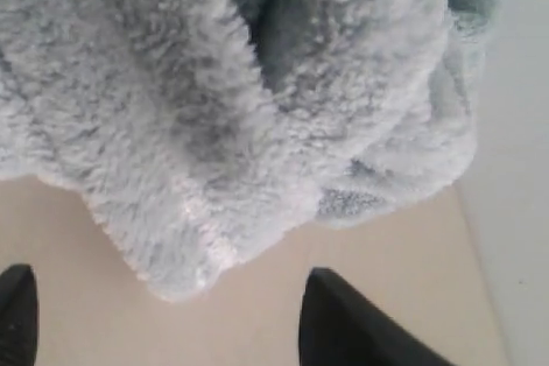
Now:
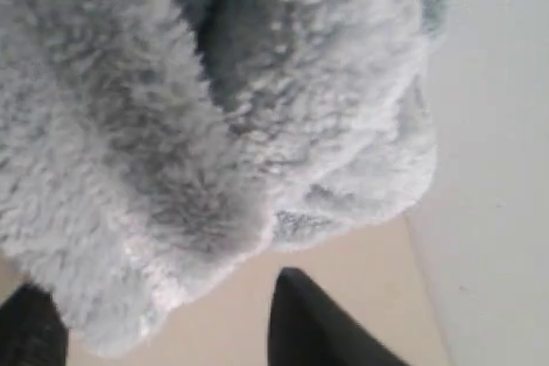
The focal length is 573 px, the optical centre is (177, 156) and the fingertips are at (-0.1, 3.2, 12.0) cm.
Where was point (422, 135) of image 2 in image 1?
[457, 120]
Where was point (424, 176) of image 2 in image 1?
[460, 157]
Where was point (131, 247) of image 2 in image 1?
[190, 207]
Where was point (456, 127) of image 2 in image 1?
[520, 122]
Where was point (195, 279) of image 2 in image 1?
[244, 241]
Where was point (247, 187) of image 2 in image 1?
[293, 159]
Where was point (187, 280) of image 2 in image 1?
[238, 241]
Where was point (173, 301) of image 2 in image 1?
[225, 259]
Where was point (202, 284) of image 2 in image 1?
[251, 247]
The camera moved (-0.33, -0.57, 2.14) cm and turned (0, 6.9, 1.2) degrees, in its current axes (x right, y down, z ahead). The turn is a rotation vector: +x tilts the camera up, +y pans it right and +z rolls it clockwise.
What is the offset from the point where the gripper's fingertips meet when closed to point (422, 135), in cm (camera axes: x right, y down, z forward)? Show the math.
Match in image 1: (457, 120)
Lens distortion: small
Without the rotation = (457, 120) rotated by (0, -6.9, -1.2) degrees = (375, 117)
Disparity in x = 375 - 422 = -47 px
Pixels from centre = 375 - 177 = 198 px
Depth = (focal length * move right - pixels from centre * move ahead) / disparity = (573 * (-0.33) - 198 * 2.14) / (-47) = (-189.09 - 423.72) / (-47) = -612.81 / (-47) = 13.0 cm
Right of the camera = (x - centre x) * depth / focal length = (422 - 177) * 13.0 / 573 = 5.6 cm
Down from the camera = (y - centre y) * depth / focal length = (135 - 156) * 13.0 / 573 = -0.5 cm
From the fingertips = (right, down, depth) - fingertips = (5.6, -0.5, 13.0) - (-0.1, 3.2, 12.0) = (5.7, -3.7, 1.0) cm
Would the fingertips close on that exact spot? no
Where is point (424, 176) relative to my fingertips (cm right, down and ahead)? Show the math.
Match in image 1: (460, 157)
Lens distortion: small
Without the rotation = (460, 157) rotated by (0, -6.9, -1.2) degrees = (379, 152)
Disparity in x = 379 - 424 = -45 px
Pixels from centre = 379 - 177 = 202 px
Depth = (focal length * move right - pixels from centre * move ahead) / disparity = (573 * (-0.33) - 202 * 2.14) / (-45) = (-189.09 - 432.28) / (-45) = -621.37 / (-45) = 13.8 cm
Right of the camera = (x - centre x) * depth / focal length = (424 - 177) * 13.8 / 573 = 5.9 cm
Down from the camera = (y - centre y) * depth / focal length = (176 - 156) * 13.8 / 573 = 0.5 cm
From the fingertips = (right, down, depth) - fingertips = (5.9, 0.5, 13.8) - (-0.1, 3.2, 12.0) = (6.0, -2.7, 1.8) cm
Would the fingertips close on that exact spot? no
